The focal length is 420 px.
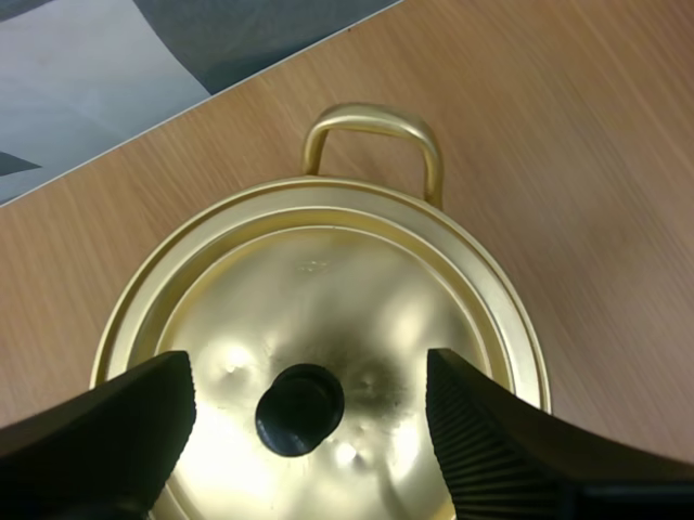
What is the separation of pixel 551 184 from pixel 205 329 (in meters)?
0.19

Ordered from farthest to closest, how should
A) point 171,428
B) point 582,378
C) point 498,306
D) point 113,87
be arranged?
point 113,87 > point 582,378 > point 498,306 > point 171,428

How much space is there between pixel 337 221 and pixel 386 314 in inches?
1.65

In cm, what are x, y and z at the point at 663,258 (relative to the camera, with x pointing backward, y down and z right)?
(-22.4, 0.0, 16.5)

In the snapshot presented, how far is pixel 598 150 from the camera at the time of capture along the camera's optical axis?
0.23 metres

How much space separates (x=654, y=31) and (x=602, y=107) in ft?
0.18

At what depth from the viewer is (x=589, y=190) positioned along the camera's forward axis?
0.23 metres

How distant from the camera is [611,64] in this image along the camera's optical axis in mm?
241

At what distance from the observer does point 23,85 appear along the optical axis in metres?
0.22

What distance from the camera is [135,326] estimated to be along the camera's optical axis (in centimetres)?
16.4

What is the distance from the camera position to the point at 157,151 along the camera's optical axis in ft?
0.82

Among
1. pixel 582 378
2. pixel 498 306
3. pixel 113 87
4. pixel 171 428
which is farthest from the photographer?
pixel 113 87

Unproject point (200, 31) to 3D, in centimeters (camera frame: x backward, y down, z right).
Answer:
(-22.1, -12.1, -8.2)

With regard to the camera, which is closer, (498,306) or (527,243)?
(498,306)

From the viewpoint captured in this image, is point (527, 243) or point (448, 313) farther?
point (527, 243)

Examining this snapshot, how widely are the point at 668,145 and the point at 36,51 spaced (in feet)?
1.08

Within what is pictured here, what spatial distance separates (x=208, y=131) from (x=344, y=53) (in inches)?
3.68

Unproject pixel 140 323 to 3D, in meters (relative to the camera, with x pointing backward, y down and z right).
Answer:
(-0.165, 0.025, -0.084)

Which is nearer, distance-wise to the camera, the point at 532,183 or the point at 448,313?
the point at 448,313

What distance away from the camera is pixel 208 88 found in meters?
0.26

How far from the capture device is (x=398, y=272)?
0.17 m

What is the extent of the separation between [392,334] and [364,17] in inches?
7.85

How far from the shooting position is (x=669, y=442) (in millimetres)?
211
